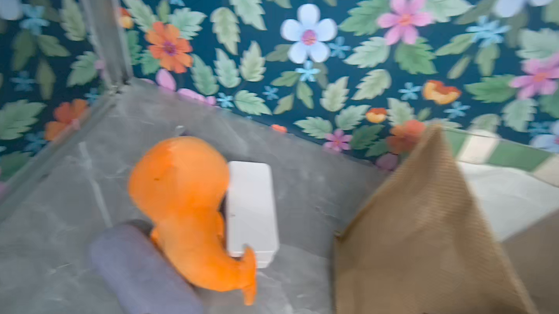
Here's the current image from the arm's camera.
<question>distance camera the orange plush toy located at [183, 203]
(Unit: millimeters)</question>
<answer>315 millimeters</answer>
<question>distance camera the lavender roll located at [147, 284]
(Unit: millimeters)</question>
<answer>289 millimeters</answer>
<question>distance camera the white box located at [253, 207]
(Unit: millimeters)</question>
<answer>365 millimeters</answer>
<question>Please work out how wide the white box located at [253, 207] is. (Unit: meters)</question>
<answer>0.070 meters</answer>
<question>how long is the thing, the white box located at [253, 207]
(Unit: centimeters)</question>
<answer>12.9 centimeters</answer>
